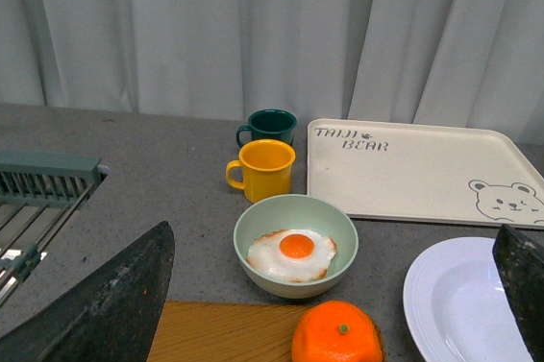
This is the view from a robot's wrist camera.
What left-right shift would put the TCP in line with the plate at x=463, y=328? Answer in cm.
Right 16.0 centimetres.
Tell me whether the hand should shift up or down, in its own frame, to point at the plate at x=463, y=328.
Down.
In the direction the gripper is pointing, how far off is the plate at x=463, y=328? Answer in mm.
About 171 millimetres.
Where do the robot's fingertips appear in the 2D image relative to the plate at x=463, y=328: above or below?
Above.
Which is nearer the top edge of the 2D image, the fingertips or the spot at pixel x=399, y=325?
The fingertips.
